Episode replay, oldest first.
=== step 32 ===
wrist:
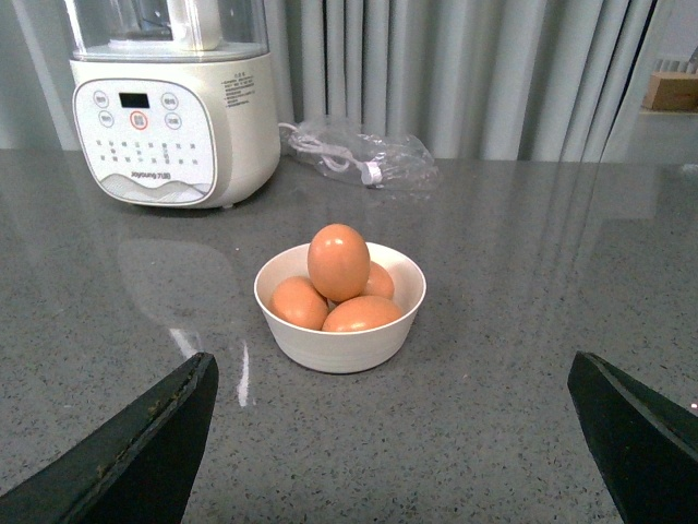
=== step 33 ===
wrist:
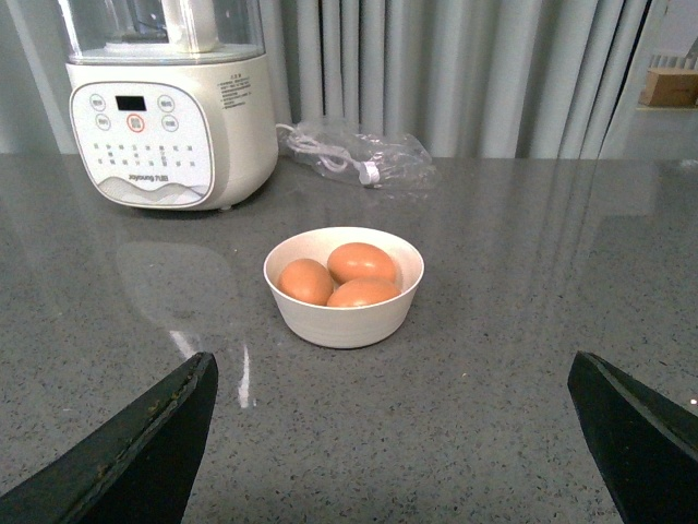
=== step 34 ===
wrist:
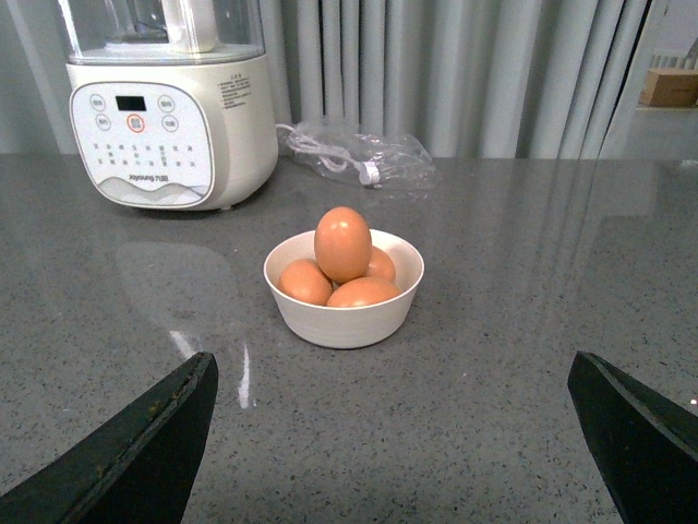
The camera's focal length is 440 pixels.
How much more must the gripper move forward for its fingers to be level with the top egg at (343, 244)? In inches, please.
The top egg at (343, 244) is 7.6 inches ahead.
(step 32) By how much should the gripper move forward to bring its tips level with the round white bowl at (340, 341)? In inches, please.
Looks like 5.2 inches.
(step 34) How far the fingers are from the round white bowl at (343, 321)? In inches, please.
Roughly 7.2 inches.
